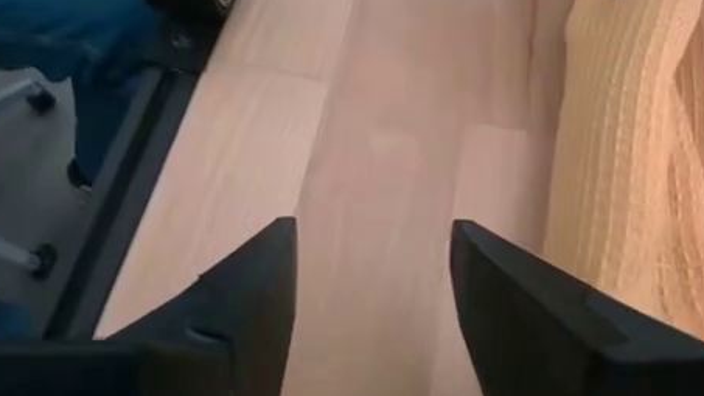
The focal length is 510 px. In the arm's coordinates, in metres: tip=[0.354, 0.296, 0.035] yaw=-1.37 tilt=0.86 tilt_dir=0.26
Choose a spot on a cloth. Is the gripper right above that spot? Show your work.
Cloth: at (686, 227)
Spot straight below the gripper: (374, 281)
Error right in the image ≈ 0.093 m
Error up in the image ≈ 0.016 m
Image right, in the arm's axes = (cos(yaw), sin(yaw)) = (cos(-1.37), sin(-1.37)) = (0.199, -0.980)
Image up, in the arm's axes = (-sin(yaw), cos(yaw)) = (0.980, 0.199)
Move = error right × image right + error up × image up = 0.093 × (0.199, -0.980) + 0.016 × (0.980, 0.199) = (0.034, -0.088) m
New position = tip + move = (0.354, 0.296) + (0.034, -0.088) = (0.388, 0.208) m
Distance to move = √(0.034² + (-0.088)²) = 0.094 m
Lined up (within 0.02 m)? 0.094 ≥ 0.02, so no
